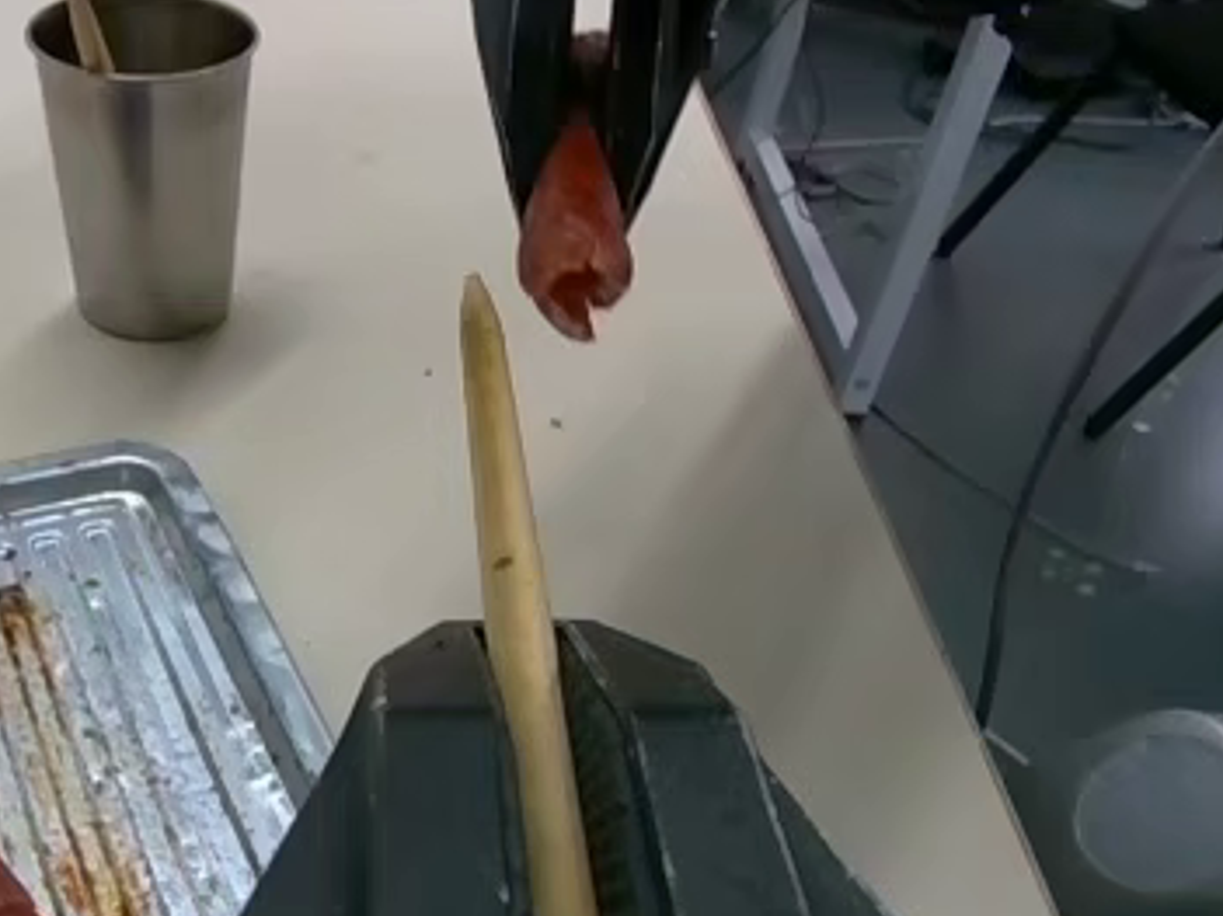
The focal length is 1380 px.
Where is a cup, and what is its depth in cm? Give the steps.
Pixel: (148, 158)
Edges: (57, 165), (238, 165)
Apparent size = 238 - 57 = 181 px
Actual size ≈ 5.0 cm
Depth = focal length × actual size / apparent size = 1380 × 5.0 / 181 = 38.1 cm
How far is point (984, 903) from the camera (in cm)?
28.1
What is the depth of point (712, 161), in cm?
54.4
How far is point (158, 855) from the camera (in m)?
0.267
